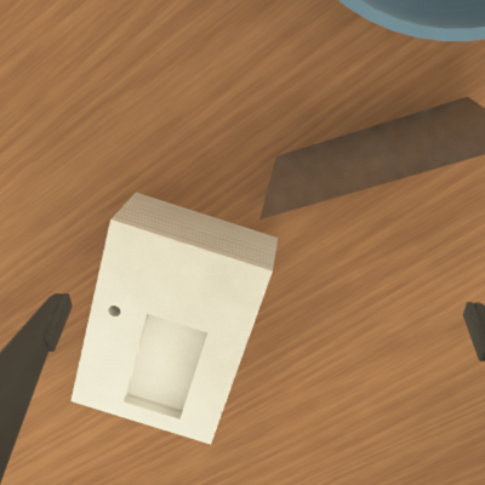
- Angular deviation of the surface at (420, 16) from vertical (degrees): 16°
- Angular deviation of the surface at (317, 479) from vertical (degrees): 90°
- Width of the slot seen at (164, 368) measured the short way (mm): 24 millimetres
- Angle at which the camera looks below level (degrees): 65°
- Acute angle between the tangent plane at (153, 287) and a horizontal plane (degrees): 0°
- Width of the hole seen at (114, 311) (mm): 5 millimetres
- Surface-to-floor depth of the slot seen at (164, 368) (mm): 6 millimetres
